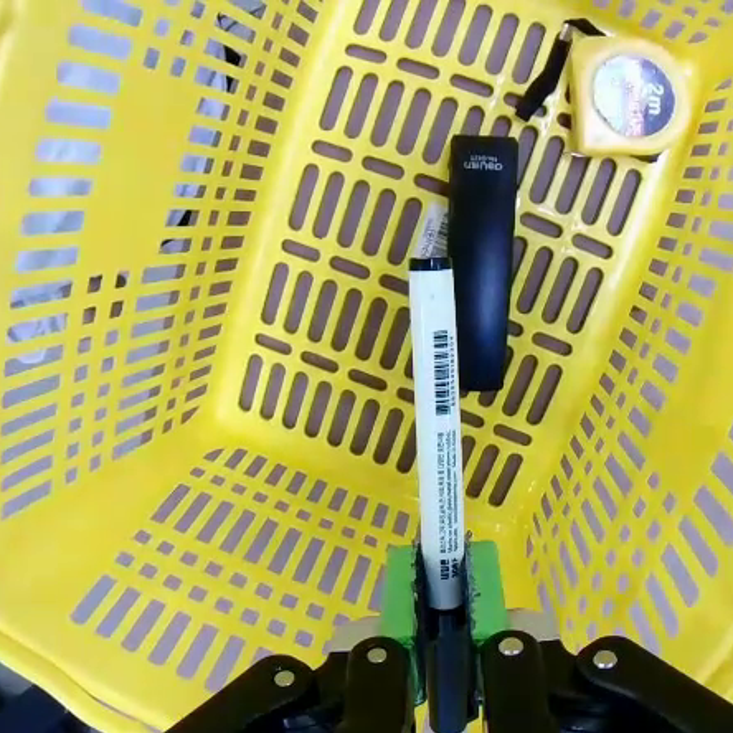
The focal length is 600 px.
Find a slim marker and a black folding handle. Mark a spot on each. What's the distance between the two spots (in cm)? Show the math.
Slim marker: at (436, 430), depth ≈ 13.0 cm
Black folding handle: at (481, 264), depth ≈ 24.3 cm
Difference across the image ≈ 6.9 cm
Depth difference = 24.3 - 13.0 = 11.3 cm
Distance = √(difference across the image² + depth difference²) = √(6.9² + 11.3²) = 13.2 cm
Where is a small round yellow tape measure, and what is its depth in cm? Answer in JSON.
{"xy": [633, 96], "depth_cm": 23.3}
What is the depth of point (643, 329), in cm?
25.3
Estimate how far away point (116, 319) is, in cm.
21.5
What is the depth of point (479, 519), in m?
0.332
